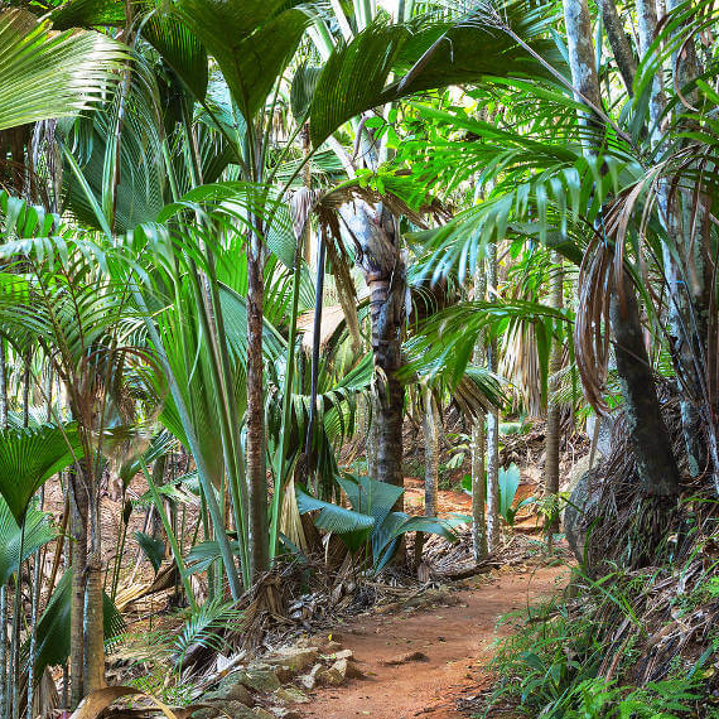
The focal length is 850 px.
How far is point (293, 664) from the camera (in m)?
4.27
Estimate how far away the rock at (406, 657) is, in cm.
467.6
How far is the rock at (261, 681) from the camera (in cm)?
390.6
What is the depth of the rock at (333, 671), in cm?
418.4
